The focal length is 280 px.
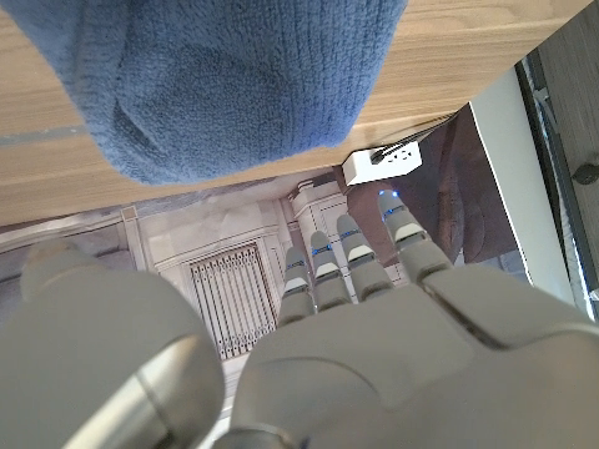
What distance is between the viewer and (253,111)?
158 millimetres

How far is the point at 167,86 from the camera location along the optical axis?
0.494 ft

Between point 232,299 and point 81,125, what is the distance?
364mm

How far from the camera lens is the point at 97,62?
0.14m

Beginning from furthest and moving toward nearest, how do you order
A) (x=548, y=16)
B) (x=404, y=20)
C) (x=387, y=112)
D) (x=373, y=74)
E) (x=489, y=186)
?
(x=489, y=186), (x=387, y=112), (x=548, y=16), (x=404, y=20), (x=373, y=74)

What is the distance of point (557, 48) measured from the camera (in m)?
1.48

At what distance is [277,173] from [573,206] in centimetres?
177.8

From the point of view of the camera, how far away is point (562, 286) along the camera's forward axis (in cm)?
160.8

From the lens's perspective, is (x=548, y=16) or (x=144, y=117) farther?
(x=548, y=16)

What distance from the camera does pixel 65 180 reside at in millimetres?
384

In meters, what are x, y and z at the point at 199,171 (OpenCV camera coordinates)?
(-0.065, -0.031, 0.177)

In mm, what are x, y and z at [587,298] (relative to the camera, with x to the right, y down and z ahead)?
(1573, 376, 1554)

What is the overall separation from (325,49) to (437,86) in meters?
0.30

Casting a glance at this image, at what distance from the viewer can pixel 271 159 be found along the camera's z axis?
0.18 metres

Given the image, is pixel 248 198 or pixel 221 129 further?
pixel 248 198

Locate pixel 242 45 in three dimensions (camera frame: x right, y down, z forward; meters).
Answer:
(-0.030, -0.085, 0.145)

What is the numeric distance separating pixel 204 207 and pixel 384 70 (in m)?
0.41

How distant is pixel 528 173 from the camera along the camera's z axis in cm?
164.1

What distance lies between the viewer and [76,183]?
403 millimetres

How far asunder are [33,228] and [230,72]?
0.58m

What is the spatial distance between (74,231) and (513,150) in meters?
2.04

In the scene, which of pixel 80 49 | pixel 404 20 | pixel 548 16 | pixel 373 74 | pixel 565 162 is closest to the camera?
pixel 80 49
